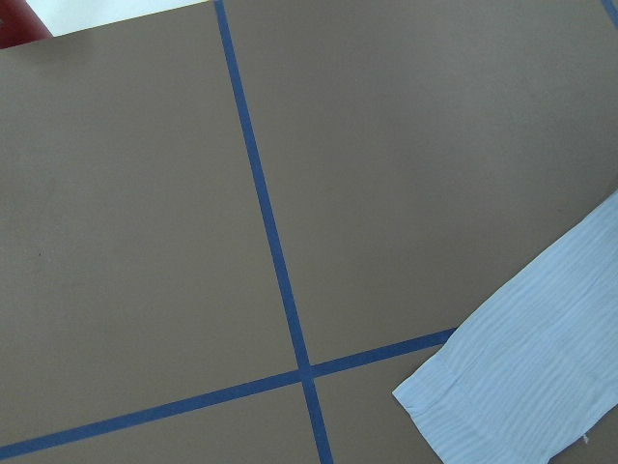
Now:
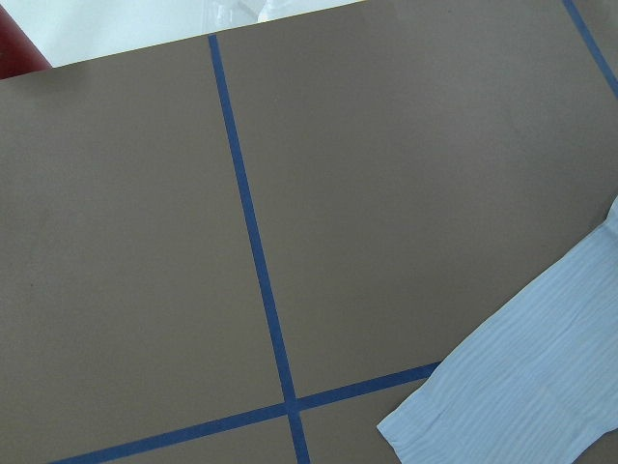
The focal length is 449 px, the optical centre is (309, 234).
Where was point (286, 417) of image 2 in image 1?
[300, 384]
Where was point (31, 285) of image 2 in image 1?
[39, 255]
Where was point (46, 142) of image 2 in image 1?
[51, 111]
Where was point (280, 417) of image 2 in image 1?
[294, 384]
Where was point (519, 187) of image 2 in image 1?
[536, 151]
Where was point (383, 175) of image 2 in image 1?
[396, 141]
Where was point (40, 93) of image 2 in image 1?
[43, 61]
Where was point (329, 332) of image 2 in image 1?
[343, 299]
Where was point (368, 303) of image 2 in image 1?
[382, 269]
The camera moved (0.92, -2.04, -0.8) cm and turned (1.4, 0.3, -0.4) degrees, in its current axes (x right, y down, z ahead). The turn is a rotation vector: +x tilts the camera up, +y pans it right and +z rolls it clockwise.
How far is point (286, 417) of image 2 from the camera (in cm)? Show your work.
In image 1: (300, 384)
Lens distortion: small
Without the rotation = (300, 384) rotated by (-1.4, -0.3, 0.4) degrees = (296, 396)
Disparity in y = 396 - 417 = -21 px
Pixels from centre = 396 - 234 = 162 px
Depth = (focal length × move down - pixels from centre × move ahead) / disparity = (449 × (-2.04) - 162 × (-0.8)) / (-21) = (-915.96 - (-129.6)) / (-21) = -786.36 / (-21) = 37.4 cm
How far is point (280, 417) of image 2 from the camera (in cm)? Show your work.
In image 1: (294, 384)
Lens distortion: small
Without the rotation = (294, 384) rotated by (-1.4, -0.3, 0.4) degrees = (290, 396)
Disparity in y = 396 - 417 = -21 px
Pixels from centre = 396 - 234 = 162 px
Depth = (focal length × move down - pixels from centre × move ahead) / disparity = (449 × (-2.04) - 162 × (-0.8)) / (-21) = (-915.96 - (-129.6)) / (-21) = -786.36 / (-21) = 37.4 cm
